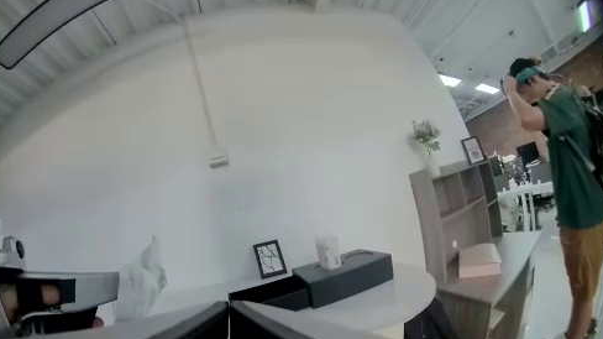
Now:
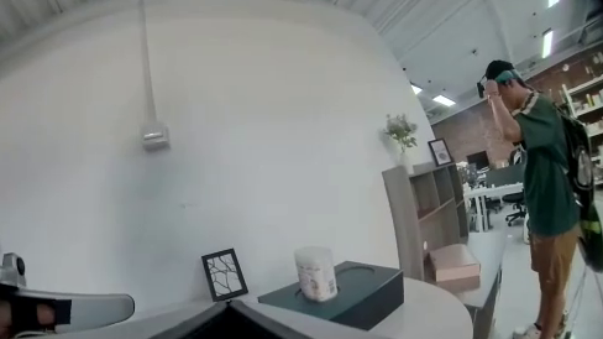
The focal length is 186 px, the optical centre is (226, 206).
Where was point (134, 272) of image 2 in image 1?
[202, 256]
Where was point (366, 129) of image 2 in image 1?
[394, 135]
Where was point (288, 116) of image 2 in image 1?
[321, 132]
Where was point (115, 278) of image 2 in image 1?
[188, 261]
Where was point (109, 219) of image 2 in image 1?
[184, 217]
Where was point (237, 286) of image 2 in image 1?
[279, 267]
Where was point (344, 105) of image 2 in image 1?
[372, 115]
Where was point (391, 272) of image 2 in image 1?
[382, 255]
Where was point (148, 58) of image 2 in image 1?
[203, 90]
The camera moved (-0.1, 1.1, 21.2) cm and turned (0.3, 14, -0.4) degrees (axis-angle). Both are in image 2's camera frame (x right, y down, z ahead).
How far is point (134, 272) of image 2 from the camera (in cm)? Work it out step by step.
Same point in image 1: (202, 256)
Lens distortion: too large to triangulate
Depth ~ 55.7 cm
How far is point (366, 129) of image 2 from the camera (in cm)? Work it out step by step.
Same point in image 1: (394, 135)
Lens distortion: too large to triangulate
Depth ~ 78.7 cm
